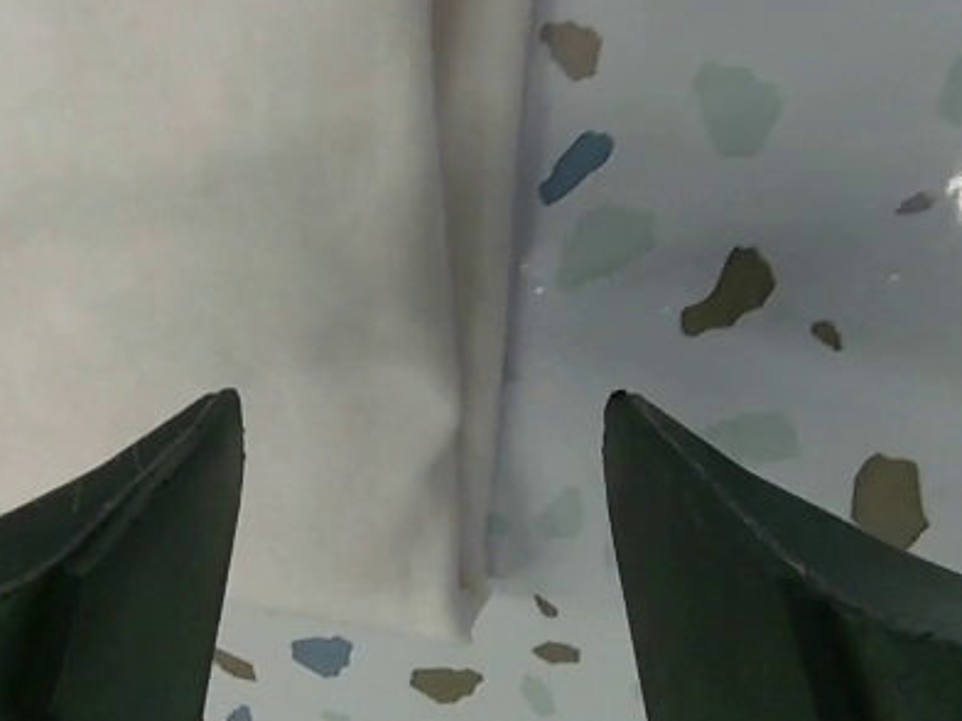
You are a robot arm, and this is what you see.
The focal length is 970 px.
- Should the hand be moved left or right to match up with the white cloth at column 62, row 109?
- From what I can see, left.
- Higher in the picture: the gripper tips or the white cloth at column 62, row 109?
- The white cloth at column 62, row 109 is higher in the picture.
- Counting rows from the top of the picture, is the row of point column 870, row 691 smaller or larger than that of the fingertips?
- The row number is larger for point column 870, row 691.
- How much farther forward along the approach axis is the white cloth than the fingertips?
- The white cloth is 7.3 cm ahead.
